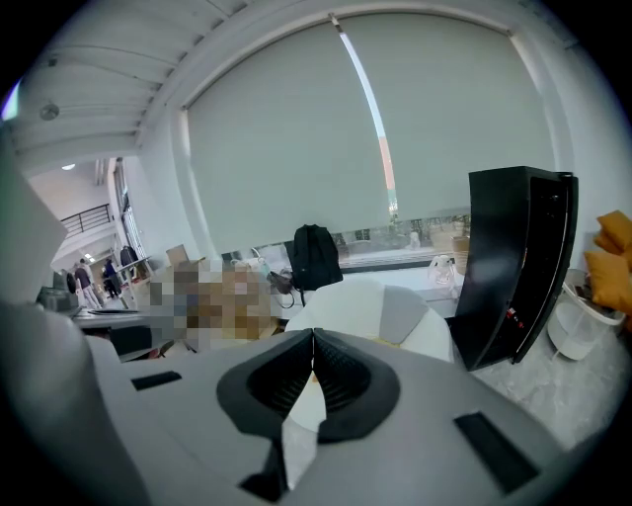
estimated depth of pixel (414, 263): 103.8 cm
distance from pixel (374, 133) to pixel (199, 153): 158.5 cm
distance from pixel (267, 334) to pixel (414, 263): 130.9 cm
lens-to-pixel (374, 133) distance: 75.4 cm
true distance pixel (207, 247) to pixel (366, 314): 160.3 cm
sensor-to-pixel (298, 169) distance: 96.4 cm
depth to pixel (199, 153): 109.6 cm
